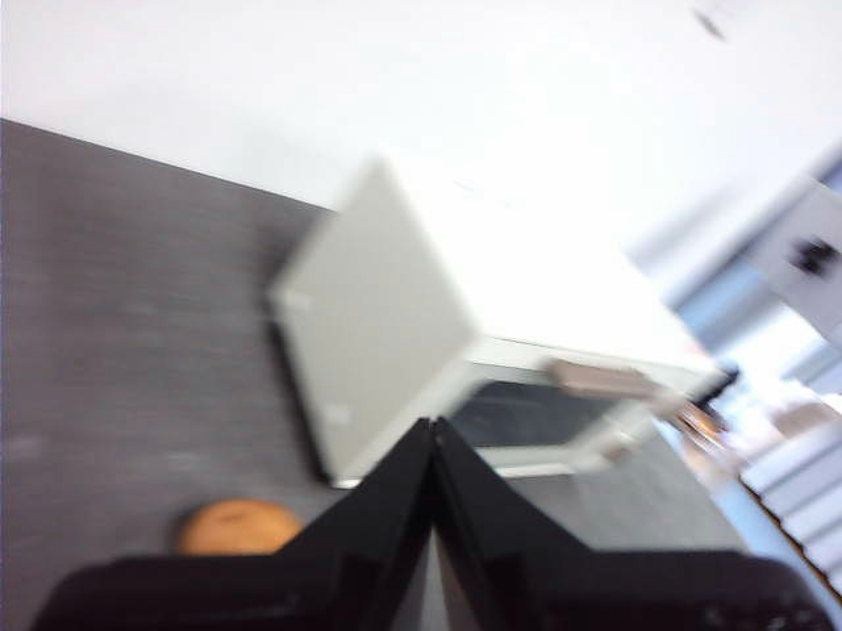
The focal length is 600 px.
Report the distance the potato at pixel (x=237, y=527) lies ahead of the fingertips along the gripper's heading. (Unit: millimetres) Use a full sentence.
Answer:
Along the tool axis, the potato at pixel (x=237, y=527) sits beyond the tool tip by 174 mm.
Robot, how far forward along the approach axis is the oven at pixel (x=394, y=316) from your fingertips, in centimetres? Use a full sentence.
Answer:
Along the gripper's pointing direction, the oven at pixel (x=394, y=316) lies ahead of the fingertips by 27.1 cm.
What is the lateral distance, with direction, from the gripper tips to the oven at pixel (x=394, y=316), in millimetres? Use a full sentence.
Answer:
Compared with the fingertips, the oven at pixel (x=394, y=316) sits off to the side by 26 mm to the left.
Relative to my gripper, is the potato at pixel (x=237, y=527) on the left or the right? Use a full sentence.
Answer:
In the photo, the potato at pixel (x=237, y=527) is found to the left of the gripper.
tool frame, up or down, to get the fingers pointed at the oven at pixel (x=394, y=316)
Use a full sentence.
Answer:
In the gripper's frame, the vertical direction toward the oven at pixel (x=394, y=316) is down.
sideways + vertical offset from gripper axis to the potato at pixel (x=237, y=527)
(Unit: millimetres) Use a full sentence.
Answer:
The alignment correction needed for the potato at pixel (x=237, y=527) in the end effector's frame is 112 mm to the left and 162 mm down.
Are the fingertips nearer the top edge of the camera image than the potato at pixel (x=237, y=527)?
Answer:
Yes.
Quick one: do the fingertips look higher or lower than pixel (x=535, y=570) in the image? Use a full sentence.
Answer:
In the image, the fingertips appear higher than pixel (x=535, y=570).
